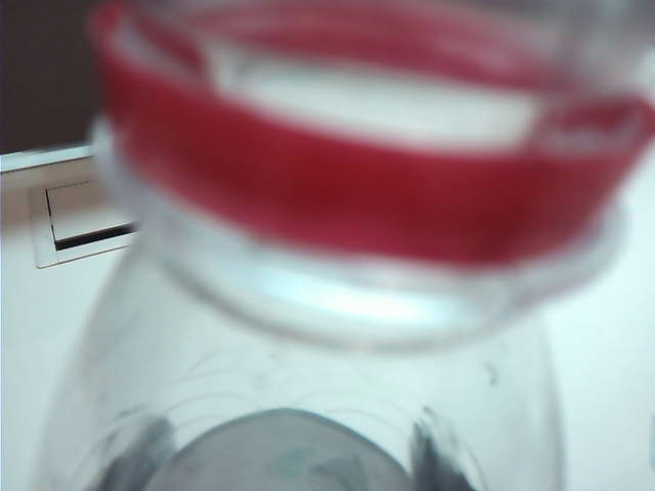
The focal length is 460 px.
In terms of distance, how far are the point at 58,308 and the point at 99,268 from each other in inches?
1.62

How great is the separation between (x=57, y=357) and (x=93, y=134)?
0.236 metres

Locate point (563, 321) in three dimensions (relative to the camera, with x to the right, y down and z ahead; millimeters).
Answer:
(151, 50, 311)

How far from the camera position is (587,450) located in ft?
0.783

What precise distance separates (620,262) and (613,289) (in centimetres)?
3.9

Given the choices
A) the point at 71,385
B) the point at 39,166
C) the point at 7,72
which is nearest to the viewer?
the point at 71,385

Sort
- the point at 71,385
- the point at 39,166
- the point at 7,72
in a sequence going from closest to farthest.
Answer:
1. the point at 71,385
2. the point at 7,72
3. the point at 39,166

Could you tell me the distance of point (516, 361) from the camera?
0.280 meters

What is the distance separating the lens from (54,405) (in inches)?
9.64

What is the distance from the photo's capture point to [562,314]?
317 mm

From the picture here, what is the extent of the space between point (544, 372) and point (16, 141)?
1.469 ft

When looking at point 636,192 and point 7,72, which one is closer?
point 7,72

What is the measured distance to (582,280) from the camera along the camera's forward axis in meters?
0.346

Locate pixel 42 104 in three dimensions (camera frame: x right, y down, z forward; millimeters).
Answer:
(-246, -119, 391)

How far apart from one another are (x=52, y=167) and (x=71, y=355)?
24.6 centimetres

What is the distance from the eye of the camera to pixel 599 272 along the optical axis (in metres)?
0.355

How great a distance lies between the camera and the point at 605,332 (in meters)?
0.305

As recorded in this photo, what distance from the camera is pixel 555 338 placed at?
299mm

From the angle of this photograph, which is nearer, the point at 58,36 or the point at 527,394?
the point at 527,394

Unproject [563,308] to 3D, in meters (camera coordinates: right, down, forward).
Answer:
(0.156, 0.042, 0.321)

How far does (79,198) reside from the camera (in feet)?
1.311

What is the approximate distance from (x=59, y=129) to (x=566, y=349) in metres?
0.438

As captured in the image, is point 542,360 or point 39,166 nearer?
point 542,360
